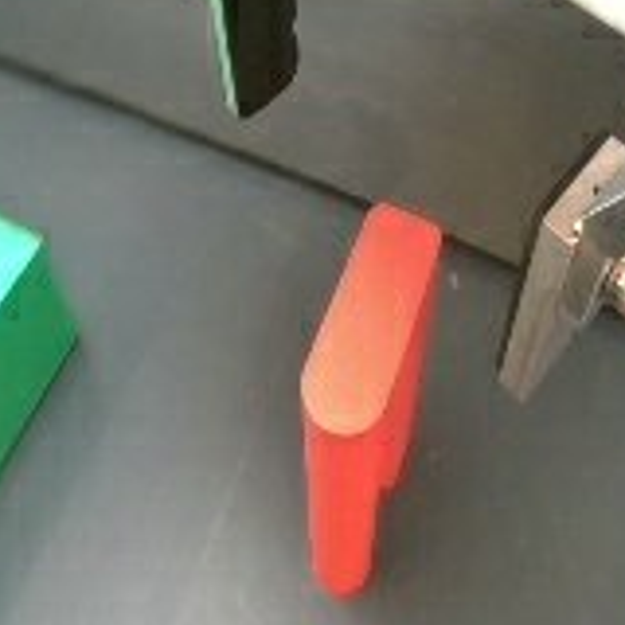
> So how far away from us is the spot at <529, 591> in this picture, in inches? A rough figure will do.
About 9 inches
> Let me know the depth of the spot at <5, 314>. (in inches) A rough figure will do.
About 10 inches
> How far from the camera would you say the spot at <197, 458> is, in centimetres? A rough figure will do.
About 27 centimetres
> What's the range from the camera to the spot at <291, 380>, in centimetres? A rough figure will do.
About 28 centimetres
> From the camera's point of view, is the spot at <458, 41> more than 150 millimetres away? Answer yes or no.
Yes
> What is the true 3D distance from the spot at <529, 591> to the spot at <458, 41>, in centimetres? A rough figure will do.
About 19 centimetres
